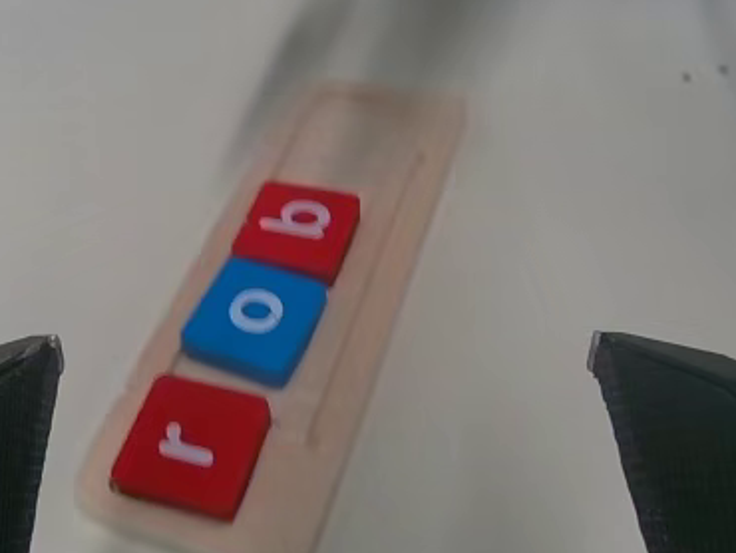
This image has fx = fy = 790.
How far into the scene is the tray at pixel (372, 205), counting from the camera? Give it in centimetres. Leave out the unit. 25
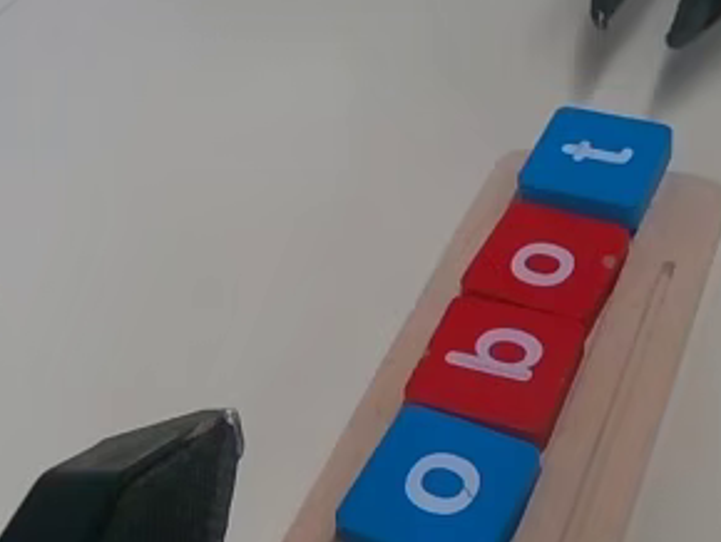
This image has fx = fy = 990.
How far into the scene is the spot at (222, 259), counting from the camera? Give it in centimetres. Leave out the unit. 26
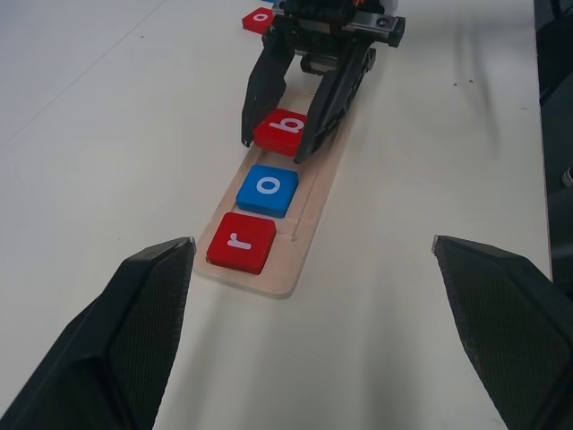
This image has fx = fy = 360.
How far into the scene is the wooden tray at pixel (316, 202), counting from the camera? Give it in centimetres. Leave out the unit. 22
